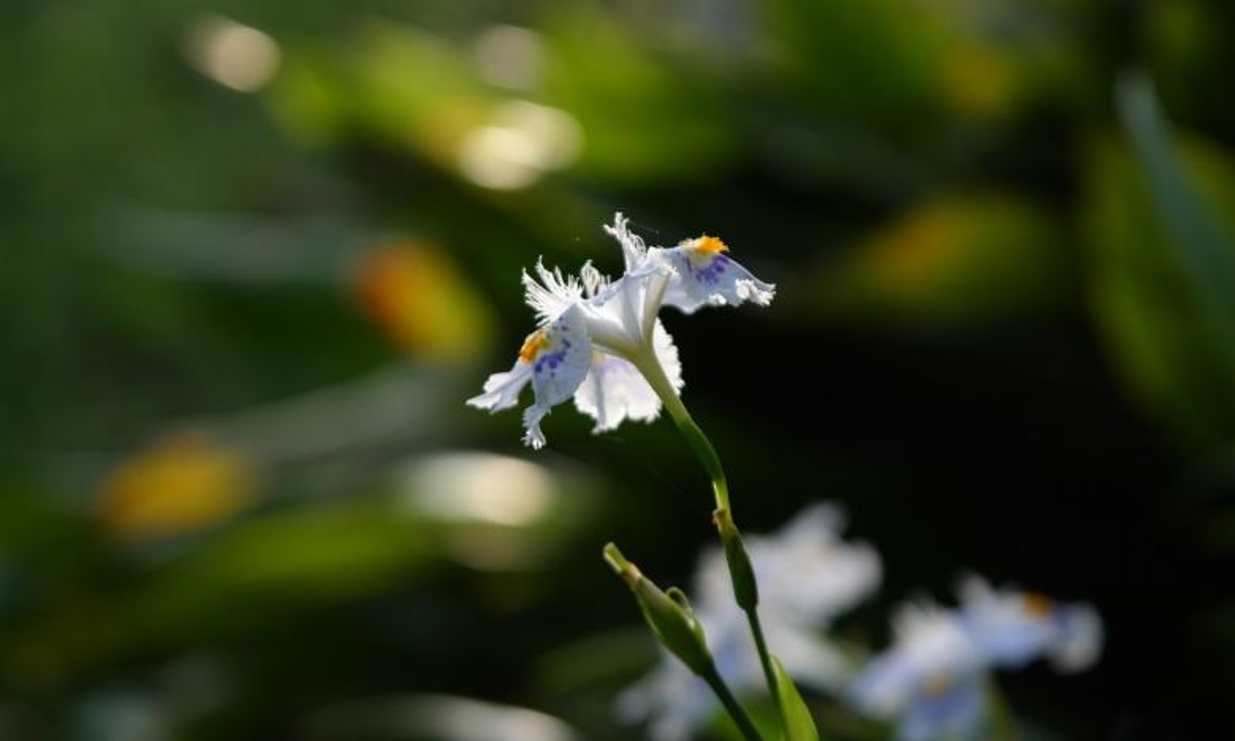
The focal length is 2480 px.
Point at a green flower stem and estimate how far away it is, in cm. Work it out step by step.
Position in the image: (721, 512)
Endpoints: (654, 357), (778, 705)
Size in pixels = √((778 - 654)² + (705 - 357)²) = 369 px
Actual size ≈ 5.9 cm
Distance = focal length · actual size / size in pixels = 2480 · 5.9 / 369 = 39.7 cm
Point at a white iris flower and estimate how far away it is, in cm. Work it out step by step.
Position in the image: (616, 331)
Endpoints: (490, 410), (730, 258)
Size in pixels = √((730 - 490)² + (410 - 258)²) = 284 px
Actual size ≈ 4.6 cm
Distance = focal length · actual size / size in pixels = 2480 · 4.6 / 284 = 40.2 cm
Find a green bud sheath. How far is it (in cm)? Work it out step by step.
Position in the image: (665, 615)
Endpoints: (607, 545), (711, 670)
Size in pixels = √((711 - 607)² + (670 - 545)²) = 163 px
Actual size ≈ 2.6 cm
Distance = focal length · actual size / size in pixels = 2480 · 2.6 / 163 = 39.6 cm
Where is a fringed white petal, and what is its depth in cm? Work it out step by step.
Position in the image: (556, 369)
Endpoints: (529, 444), (578, 307)
Size in pixels = √((578 - 529)² + (444 - 307)²) = 145 px
Actual size ≈ 2.3 cm
Distance = focal length · actual size / size in pixels = 2480 · 2.3 / 145 = 39.3 cm
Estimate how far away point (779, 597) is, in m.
0.579
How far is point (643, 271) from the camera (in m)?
0.393
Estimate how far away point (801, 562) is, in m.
0.587
